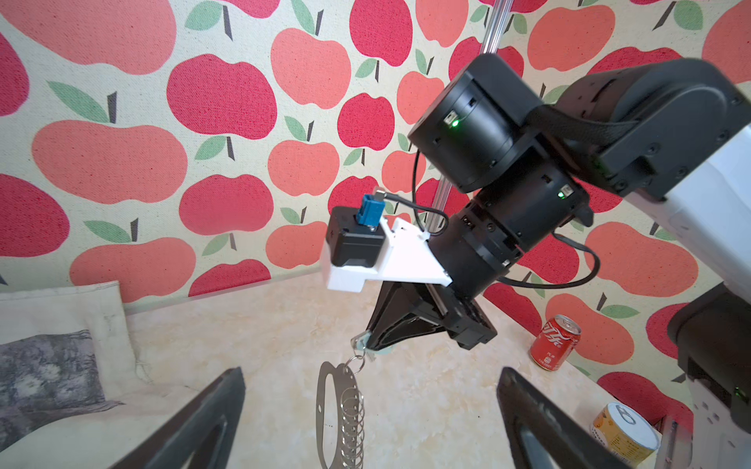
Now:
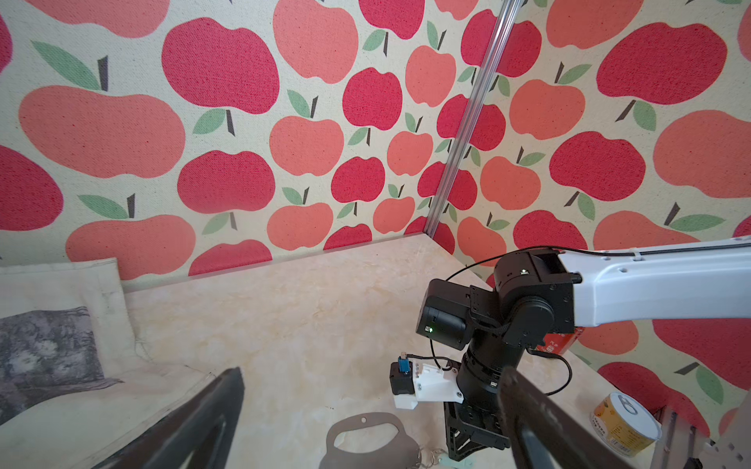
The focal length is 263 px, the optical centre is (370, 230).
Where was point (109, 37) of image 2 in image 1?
[118, 75]
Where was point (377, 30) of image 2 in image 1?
[368, 59]
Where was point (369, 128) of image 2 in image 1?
[363, 149]
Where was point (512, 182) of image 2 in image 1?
hidden
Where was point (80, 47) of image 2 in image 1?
[91, 85]
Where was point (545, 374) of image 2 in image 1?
[544, 386]
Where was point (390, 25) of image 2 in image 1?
[381, 54]
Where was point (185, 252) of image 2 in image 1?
[185, 273]
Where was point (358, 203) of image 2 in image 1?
hidden
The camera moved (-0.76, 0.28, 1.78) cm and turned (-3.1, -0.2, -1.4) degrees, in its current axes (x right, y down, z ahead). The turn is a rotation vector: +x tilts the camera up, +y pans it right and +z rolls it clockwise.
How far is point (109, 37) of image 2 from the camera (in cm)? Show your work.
Match in image 1: (118, 75)
Lens distortion: small, but non-square pixels can throw off triangulation
Depth ≈ 35.9 cm
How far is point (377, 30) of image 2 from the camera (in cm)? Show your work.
Match in image 1: (368, 59)
Lens distortion: small, but non-square pixels can throw off triangulation
Depth ≈ 59.1 cm
